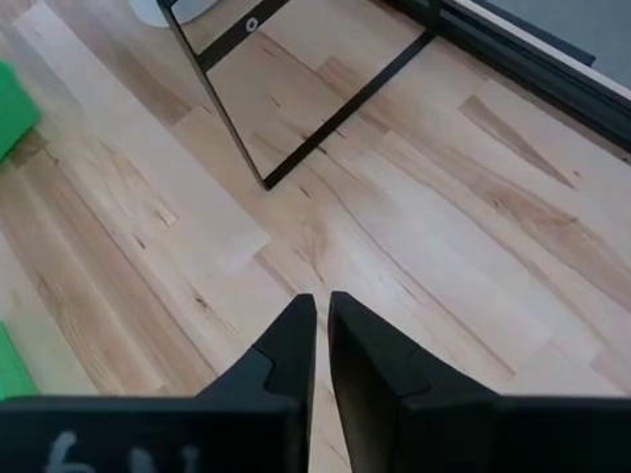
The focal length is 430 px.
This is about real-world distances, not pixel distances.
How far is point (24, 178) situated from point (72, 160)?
52 mm

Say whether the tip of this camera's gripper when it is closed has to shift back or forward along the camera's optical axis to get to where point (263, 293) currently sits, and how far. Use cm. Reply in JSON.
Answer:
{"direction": "forward", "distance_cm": 20.9}

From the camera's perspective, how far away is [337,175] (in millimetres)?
346

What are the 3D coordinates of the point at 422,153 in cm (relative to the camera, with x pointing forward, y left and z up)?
(34.4, -8.3, 6.5)

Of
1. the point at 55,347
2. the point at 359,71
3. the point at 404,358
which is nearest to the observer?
the point at 404,358

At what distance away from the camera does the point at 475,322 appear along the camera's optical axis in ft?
0.970

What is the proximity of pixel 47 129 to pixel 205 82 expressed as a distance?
272 millimetres

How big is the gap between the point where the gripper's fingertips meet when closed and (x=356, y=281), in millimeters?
207

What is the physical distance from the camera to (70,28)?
44.5 cm

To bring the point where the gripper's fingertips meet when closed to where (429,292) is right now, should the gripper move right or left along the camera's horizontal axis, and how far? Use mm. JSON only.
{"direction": "right", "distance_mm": 77}

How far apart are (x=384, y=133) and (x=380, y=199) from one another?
5.9 centimetres

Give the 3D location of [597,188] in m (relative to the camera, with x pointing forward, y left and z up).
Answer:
(0.319, -0.199, 0.034)

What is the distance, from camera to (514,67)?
350mm

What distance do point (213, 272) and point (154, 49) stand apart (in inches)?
9.81

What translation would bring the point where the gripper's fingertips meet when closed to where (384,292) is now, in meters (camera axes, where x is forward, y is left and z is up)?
(0.200, -0.047, -0.020)

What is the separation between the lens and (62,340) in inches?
12.70

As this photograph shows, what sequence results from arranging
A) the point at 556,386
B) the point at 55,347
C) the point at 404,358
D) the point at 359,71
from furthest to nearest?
the point at 359,71
the point at 55,347
the point at 556,386
the point at 404,358

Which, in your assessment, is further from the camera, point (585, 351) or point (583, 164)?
point (583, 164)

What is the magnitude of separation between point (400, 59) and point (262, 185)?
16.4 centimetres

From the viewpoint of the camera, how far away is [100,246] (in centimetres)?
34.8

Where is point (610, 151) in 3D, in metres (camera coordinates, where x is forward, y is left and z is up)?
(0.327, -0.213, 0.062)

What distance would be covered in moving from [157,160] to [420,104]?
0.758 feet

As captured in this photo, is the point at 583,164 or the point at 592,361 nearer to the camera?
the point at 592,361

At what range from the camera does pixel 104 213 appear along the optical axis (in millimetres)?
359

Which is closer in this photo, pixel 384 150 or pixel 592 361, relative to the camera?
pixel 592 361

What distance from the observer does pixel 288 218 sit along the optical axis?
337 mm

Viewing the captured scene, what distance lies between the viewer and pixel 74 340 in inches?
12.66
